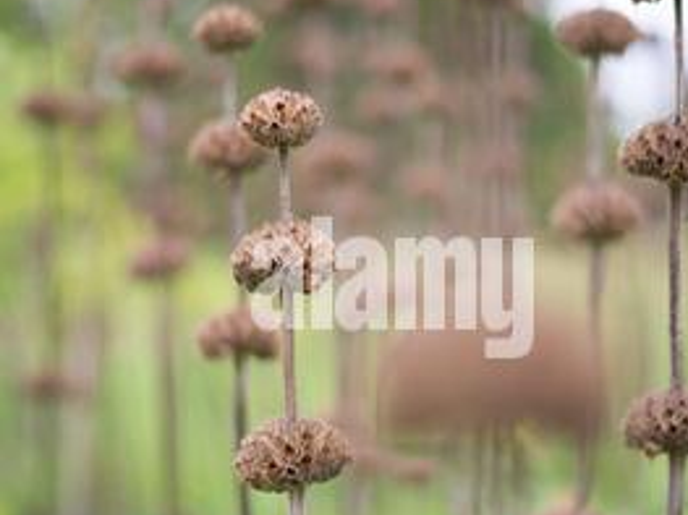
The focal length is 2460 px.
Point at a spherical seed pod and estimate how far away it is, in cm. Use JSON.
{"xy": [291, 456], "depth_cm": 86.8}
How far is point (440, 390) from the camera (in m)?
0.818
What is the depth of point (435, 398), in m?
0.816
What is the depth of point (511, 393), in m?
0.796
